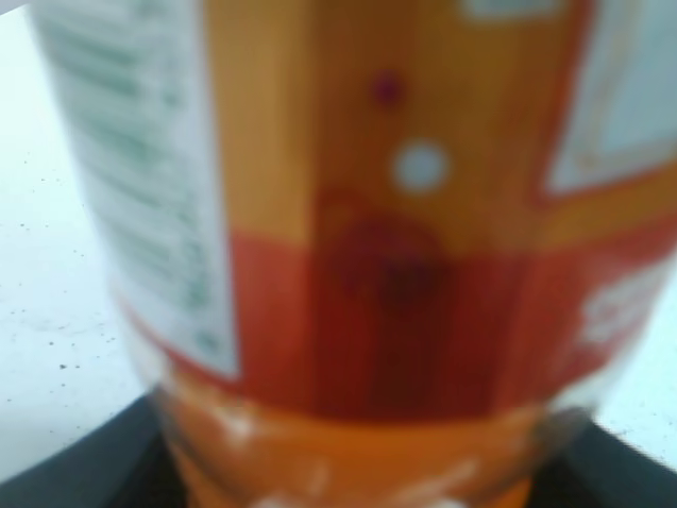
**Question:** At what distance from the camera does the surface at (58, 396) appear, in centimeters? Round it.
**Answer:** 15cm.

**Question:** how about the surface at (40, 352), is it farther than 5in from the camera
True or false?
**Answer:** True.

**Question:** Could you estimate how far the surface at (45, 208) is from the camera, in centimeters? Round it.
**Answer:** 21cm.

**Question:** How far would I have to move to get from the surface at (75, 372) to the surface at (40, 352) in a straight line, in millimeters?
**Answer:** 15mm.

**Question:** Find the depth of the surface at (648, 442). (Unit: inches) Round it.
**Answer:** 6in.

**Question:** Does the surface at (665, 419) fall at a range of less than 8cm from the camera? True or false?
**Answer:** False.

